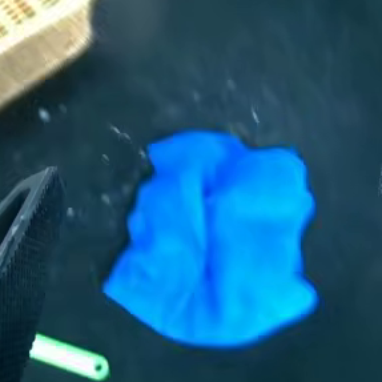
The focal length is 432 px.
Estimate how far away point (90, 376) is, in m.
0.287
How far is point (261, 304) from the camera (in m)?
0.291
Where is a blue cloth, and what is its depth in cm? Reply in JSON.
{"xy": [214, 240], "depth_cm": 29.4}
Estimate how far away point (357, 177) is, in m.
0.391
